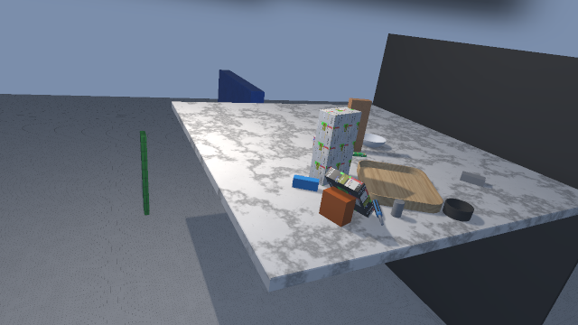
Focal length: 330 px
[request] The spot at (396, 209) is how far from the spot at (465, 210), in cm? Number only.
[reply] 21.1
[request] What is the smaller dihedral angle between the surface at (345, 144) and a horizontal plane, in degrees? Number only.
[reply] 90
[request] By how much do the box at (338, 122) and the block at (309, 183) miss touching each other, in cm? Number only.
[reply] 2.0
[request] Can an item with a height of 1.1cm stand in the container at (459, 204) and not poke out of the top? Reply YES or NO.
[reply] YES
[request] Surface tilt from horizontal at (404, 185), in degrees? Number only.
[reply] 0
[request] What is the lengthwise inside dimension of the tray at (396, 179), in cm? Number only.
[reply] 23.5
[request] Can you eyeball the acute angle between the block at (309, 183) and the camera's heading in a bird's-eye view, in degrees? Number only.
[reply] 84
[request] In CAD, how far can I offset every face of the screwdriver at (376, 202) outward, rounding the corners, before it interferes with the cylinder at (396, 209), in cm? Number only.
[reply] 2.5
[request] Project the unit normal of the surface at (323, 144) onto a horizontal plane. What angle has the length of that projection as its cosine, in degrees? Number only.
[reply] 0
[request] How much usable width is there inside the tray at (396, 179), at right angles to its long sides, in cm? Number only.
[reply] 19.7
